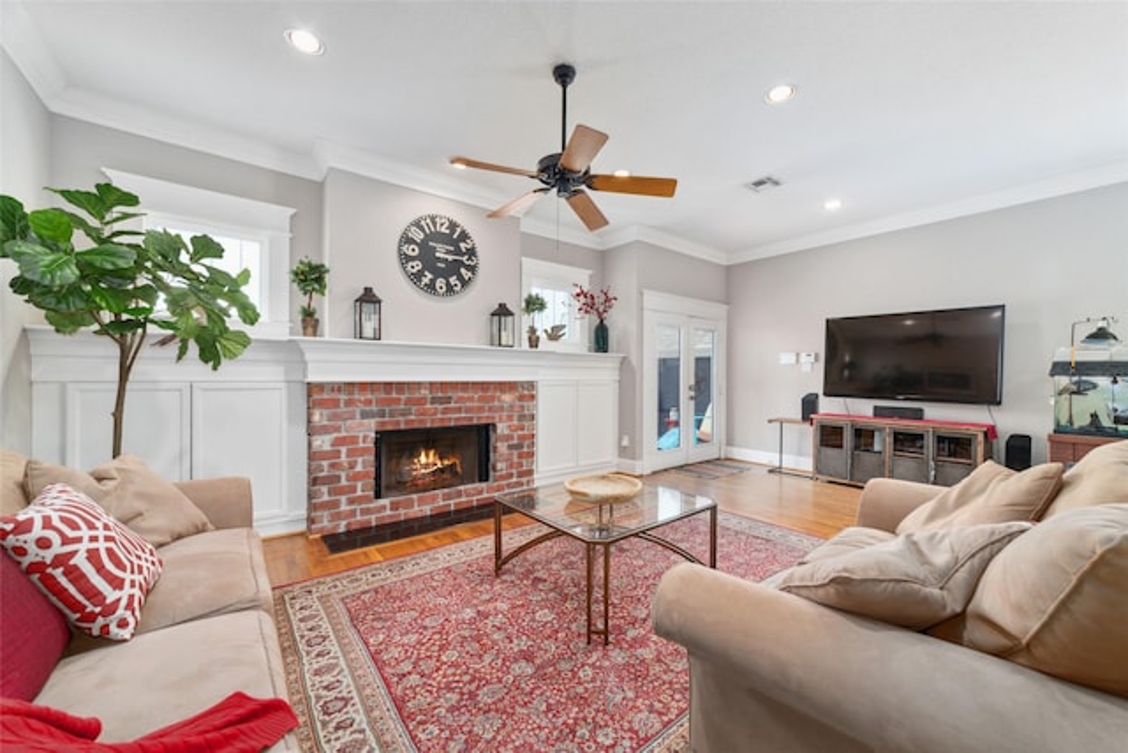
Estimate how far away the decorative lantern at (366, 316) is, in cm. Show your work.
Edge pixels: (368, 286), (368, 340)
True span ~ 38.5 cm
Span in the image = 340 - 286 = 54 px
Focal length ~ 450 px
Depth = focal length * true span / span in the image = 450 * 38.5 / 54 = 320.8 cm
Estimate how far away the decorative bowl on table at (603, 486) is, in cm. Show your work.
Edge pixels: (565, 491), (642, 483)
True span ~ 38.2 cm
Span in the image = sqrt((642 - 565)**2 + (491 - 483)**2) = 77 px
Depth = focal length * true span / span in the image = 450 * 38.2 / 77 = 223.2 cm
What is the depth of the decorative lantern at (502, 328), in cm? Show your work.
Edge pixels: (502, 302), (502, 347)
True span ~ 38.8 cm
Span in the image = 347 - 302 = 45 px
Depth = focal length * true span / span in the image = 450 * 38.8 / 45 = 388.0 cm
